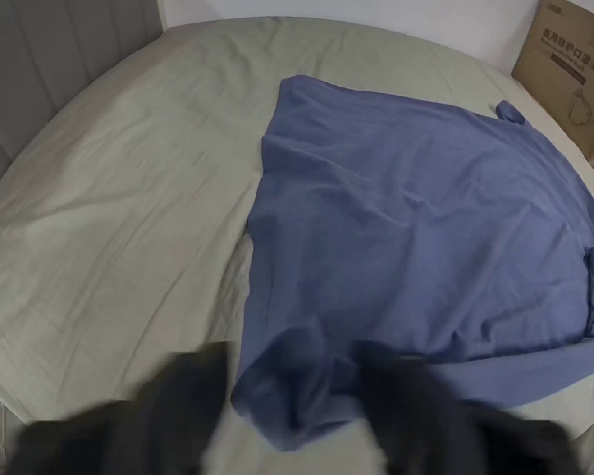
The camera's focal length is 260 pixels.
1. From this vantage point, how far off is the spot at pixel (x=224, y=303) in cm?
17.5 cm from the camera.
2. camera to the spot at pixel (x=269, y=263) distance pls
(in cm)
Depth: 19.4 cm.
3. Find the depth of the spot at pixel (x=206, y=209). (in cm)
It's 22.0 cm away.
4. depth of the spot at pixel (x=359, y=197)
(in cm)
Roughly 23.6 cm.
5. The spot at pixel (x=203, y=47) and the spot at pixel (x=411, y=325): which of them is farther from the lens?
The spot at pixel (x=203, y=47) is the more distant one.
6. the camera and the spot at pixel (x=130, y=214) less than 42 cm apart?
Yes
